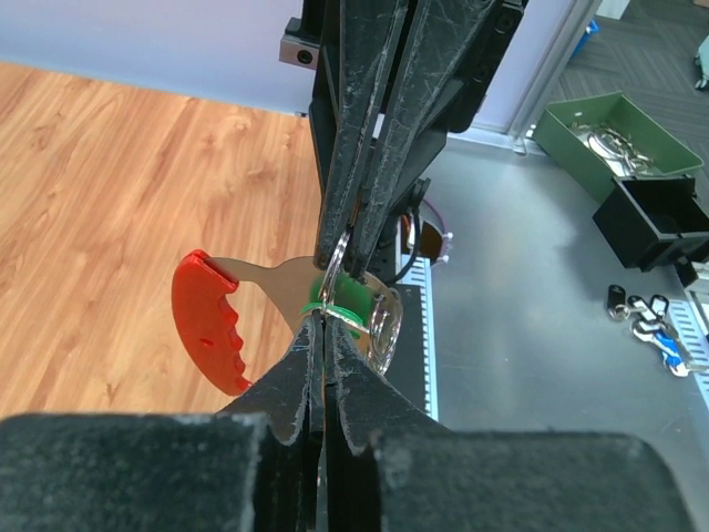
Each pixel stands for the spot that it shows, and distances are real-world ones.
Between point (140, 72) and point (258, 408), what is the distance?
0.889m

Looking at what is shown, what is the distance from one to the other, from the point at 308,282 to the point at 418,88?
64 millimetres

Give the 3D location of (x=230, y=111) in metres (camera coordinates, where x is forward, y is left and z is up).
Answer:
(0.765, 0.201, 0.250)

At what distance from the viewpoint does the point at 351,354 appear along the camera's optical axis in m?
0.111

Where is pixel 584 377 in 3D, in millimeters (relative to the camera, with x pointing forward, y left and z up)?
(579, -271, -132)

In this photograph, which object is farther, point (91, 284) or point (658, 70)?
point (658, 70)

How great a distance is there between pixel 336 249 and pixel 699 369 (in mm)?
669

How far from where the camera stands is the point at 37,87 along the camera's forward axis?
713 mm

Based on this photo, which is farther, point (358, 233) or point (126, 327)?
point (126, 327)

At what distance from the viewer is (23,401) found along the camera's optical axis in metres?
0.437

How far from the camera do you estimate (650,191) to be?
0.744m

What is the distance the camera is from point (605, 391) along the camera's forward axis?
574 millimetres

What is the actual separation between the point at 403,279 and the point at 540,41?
43.6 cm

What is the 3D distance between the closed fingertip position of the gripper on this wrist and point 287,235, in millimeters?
490

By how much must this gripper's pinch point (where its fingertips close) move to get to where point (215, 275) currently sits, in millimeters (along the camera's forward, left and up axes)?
(7, 36, 16)

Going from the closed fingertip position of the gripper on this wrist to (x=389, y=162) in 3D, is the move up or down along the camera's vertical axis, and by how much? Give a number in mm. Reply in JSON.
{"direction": "up", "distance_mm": 46}

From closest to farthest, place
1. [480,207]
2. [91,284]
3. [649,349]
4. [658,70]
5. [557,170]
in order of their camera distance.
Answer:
1. [91,284]
2. [649,349]
3. [480,207]
4. [557,170]
5. [658,70]

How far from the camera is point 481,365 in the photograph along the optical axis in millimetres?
562

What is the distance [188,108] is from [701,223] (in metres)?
0.805

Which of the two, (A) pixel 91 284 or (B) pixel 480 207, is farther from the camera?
(B) pixel 480 207

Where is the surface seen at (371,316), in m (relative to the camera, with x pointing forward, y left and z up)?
(0.141, -0.005, -0.015)

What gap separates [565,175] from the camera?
823 mm

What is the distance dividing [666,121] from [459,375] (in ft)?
9.590

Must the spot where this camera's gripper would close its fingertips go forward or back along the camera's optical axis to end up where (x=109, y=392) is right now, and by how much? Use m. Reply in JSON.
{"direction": "forward", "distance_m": 0.309}

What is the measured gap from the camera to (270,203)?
65.8 centimetres

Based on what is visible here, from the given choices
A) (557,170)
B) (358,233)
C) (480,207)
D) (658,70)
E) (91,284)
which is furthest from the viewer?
(658,70)

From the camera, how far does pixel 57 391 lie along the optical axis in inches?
17.67
